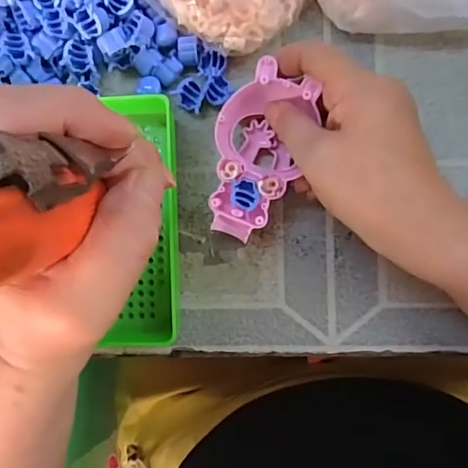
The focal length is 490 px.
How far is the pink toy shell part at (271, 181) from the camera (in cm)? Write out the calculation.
Edge pixels: (277, 66), (211, 229)
Actual size ≈ 10.7 cm
Size in pixels = √((277 − 211)² + (229 − 66)²) = 176 px
Depth = focal length × actual size ÷ size in pixels = 490 × 10.7 ÷ 176 = 29.8 cm
